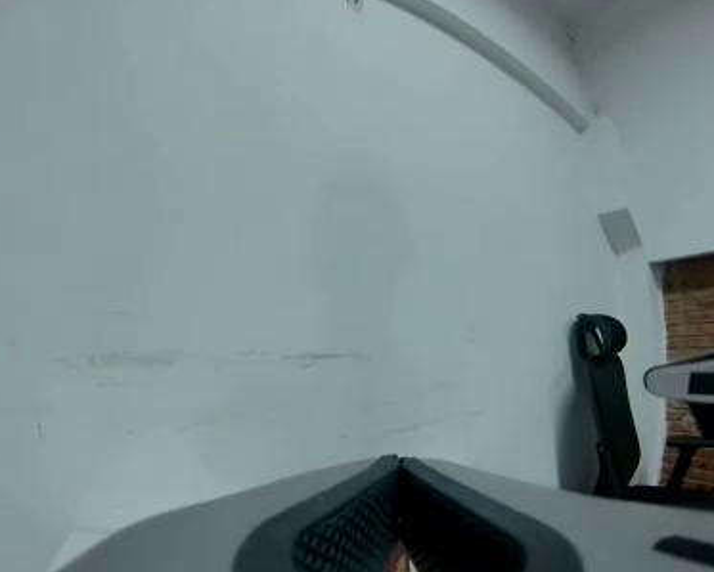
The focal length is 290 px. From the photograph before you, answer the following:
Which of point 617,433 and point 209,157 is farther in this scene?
point 617,433

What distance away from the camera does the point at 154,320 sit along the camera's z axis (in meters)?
0.42

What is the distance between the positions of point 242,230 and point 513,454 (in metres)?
0.85

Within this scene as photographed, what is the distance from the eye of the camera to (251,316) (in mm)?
475

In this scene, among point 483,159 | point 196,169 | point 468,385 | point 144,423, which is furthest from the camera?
point 483,159

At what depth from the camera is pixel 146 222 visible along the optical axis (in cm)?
43.4

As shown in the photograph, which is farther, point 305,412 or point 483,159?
point 483,159

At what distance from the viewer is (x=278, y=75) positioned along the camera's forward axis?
56.8 cm

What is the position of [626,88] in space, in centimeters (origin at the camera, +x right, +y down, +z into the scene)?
(145.1, -117.9, 105.5)

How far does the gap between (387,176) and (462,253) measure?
255 mm

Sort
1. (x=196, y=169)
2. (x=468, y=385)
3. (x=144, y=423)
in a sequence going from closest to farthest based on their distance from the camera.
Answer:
(x=144, y=423) < (x=196, y=169) < (x=468, y=385)

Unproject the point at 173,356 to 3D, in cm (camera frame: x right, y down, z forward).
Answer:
(-29.2, 10.5, 41.8)

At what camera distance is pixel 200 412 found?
416 mm

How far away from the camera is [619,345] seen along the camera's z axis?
2.614 feet

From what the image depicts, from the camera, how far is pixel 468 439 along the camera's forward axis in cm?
59.4

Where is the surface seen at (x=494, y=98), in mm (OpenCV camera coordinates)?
(468, -687, 878)

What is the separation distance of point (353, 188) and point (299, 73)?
0.31m

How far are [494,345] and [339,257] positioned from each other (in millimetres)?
450

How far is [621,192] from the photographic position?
108.8cm

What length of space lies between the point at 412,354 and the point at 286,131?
52.3 cm

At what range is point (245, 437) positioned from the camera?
1.420 ft

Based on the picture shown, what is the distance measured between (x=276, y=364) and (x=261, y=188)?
1.029 ft

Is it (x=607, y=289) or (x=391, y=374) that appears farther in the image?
(x=607, y=289)
